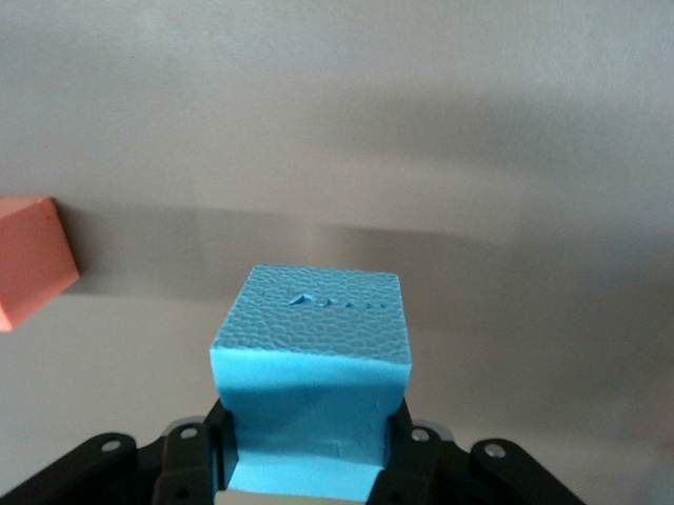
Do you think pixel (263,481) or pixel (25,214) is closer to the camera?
Pixel (263,481).
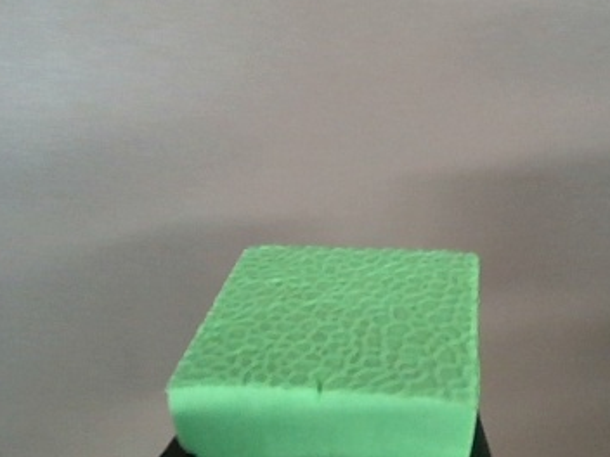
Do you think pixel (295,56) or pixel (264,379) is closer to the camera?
Pixel (264,379).
